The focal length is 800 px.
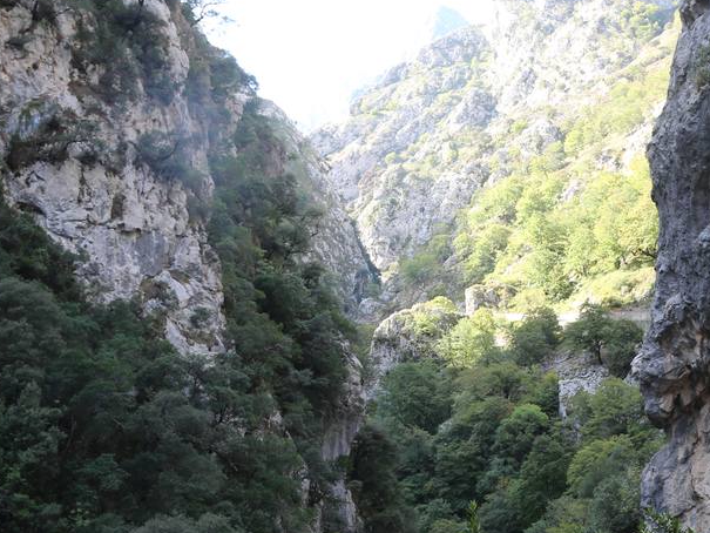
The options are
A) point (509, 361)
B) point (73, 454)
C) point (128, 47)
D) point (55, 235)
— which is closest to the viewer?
point (73, 454)

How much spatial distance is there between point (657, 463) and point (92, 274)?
2067cm

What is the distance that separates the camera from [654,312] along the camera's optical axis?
25.4m

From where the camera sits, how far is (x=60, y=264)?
28253 millimetres

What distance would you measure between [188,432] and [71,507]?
421 centimetres

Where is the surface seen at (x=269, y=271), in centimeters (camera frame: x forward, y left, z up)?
(3968, 381, -41)

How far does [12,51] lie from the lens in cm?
3269

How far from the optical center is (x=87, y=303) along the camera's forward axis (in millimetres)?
28243

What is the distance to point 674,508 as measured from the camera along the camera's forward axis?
24290mm

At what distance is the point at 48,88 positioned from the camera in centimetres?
3313

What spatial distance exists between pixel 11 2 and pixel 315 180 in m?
50.7

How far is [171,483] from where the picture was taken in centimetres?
2233

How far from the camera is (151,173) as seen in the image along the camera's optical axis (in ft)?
115

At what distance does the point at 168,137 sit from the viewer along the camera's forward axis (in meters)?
36.1

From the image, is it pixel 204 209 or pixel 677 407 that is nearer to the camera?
pixel 677 407

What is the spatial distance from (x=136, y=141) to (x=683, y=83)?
21.5 meters

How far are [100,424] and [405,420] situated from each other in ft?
150

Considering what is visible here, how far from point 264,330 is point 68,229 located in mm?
8673

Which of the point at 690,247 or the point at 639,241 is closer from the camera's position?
the point at 690,247

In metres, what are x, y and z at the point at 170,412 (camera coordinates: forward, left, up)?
(24.15, 5.14, -4.30)

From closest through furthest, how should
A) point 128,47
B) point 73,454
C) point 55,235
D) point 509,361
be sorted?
point 73,454
point 55,235
point 128,47
point 509,361

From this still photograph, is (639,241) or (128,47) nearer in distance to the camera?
(128,47)

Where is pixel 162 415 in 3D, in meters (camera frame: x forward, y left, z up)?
(23.86, 5.30, -4.31)
